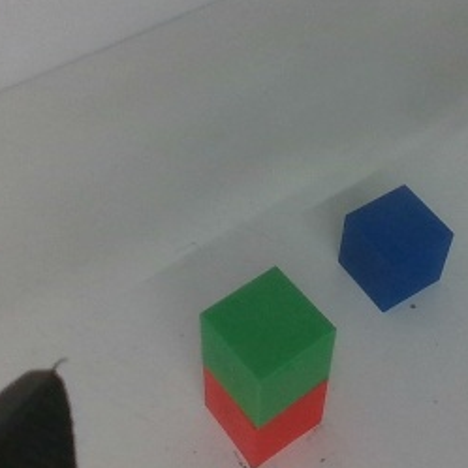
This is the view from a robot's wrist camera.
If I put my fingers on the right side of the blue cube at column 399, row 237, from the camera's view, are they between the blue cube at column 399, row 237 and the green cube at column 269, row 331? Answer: no
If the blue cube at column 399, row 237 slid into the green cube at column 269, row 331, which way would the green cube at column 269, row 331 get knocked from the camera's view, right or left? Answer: left
